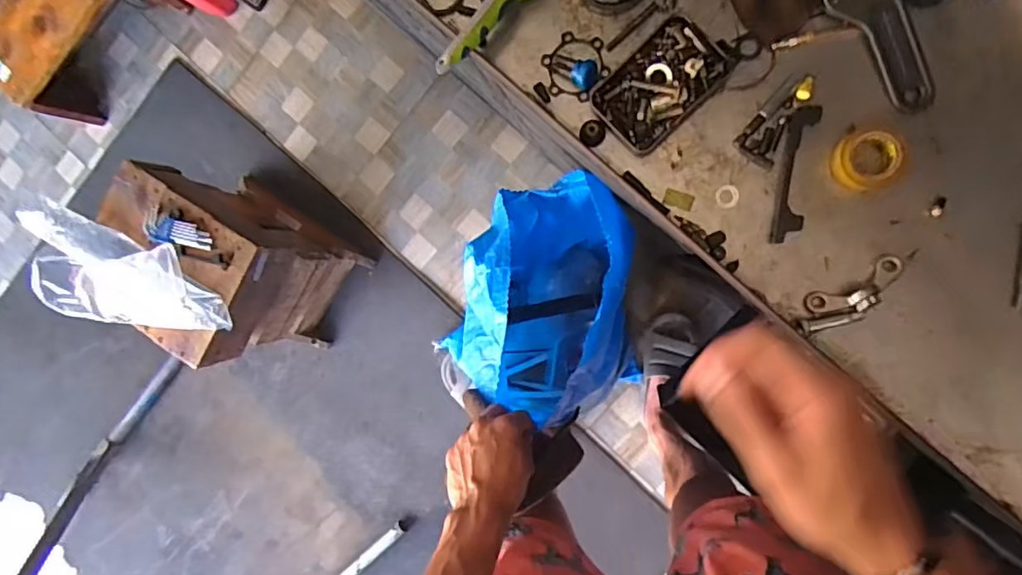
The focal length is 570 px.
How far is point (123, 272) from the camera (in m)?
0.923
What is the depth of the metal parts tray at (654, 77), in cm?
40.3
